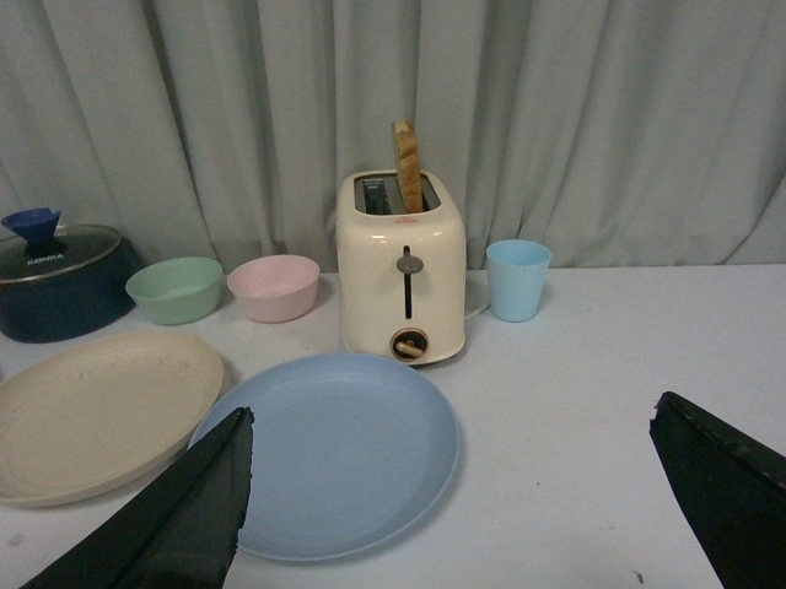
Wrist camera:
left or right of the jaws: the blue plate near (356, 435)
left

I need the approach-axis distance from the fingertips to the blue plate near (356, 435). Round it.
25 cm

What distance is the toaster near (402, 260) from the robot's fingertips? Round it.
36 cm

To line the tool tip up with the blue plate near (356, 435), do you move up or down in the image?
down

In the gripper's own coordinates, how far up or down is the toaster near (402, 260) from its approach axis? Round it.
12 cm down

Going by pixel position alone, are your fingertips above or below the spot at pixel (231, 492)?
above

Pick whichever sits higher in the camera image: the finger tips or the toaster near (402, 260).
the toaster near (402, 260)

